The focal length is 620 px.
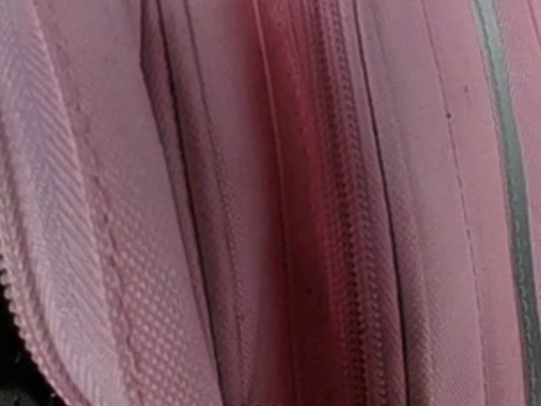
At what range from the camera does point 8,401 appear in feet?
0.432

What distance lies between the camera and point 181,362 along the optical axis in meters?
0.079

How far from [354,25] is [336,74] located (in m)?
0.014

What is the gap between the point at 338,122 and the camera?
0.151 meters

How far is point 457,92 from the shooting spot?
0.158 m

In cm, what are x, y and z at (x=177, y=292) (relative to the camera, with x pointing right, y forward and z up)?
(-1.2, 8.3, -1.2)

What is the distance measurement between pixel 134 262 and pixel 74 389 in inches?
0.76

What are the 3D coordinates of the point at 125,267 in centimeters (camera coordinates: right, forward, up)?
(-1.9, 8.0, -0.9)

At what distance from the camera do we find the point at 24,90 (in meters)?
0.083

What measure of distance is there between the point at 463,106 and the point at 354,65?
0.109ft

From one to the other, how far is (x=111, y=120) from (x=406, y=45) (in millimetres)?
93

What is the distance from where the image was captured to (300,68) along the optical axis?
0.505ft

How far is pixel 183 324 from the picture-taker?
8.1 cm

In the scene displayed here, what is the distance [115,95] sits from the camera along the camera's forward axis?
9.0cm

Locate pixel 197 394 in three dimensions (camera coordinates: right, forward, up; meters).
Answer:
(-0.009, 0.078, -0.025)

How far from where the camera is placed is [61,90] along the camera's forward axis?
0.083 m
